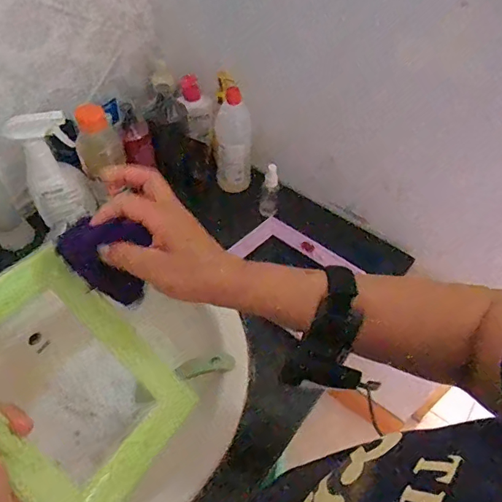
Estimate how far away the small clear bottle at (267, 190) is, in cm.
79.6
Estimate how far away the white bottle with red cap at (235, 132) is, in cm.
80.1
